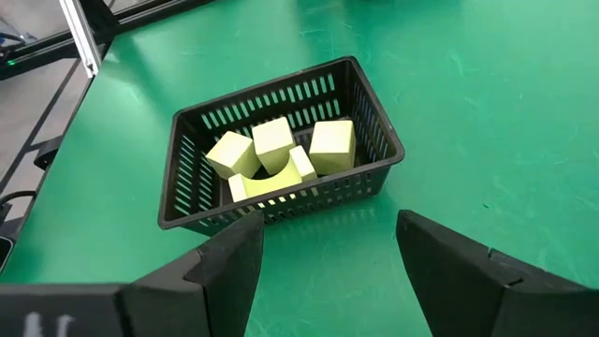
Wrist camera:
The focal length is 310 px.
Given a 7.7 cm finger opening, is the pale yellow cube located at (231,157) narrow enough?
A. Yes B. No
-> A.
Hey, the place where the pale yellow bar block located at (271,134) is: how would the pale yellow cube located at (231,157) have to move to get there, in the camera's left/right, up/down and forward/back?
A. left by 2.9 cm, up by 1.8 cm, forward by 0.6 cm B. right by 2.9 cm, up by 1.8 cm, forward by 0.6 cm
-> B.
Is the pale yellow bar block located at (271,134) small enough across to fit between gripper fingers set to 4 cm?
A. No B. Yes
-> B.
